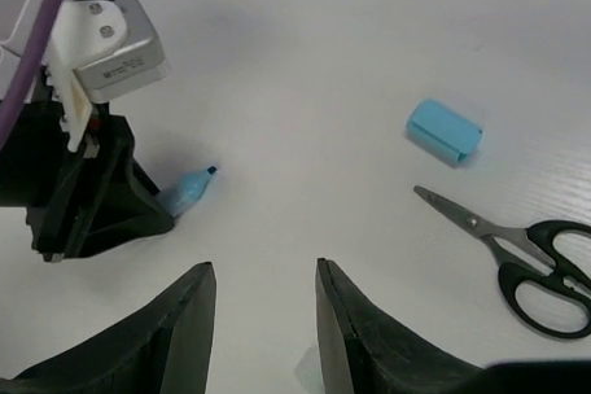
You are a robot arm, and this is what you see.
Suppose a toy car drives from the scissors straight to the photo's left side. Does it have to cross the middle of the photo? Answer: Yes.
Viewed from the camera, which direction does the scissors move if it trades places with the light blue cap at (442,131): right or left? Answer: Left.
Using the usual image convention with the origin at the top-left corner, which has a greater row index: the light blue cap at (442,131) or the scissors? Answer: The scissors.
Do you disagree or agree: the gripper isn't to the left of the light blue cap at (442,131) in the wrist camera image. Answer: Disagree.
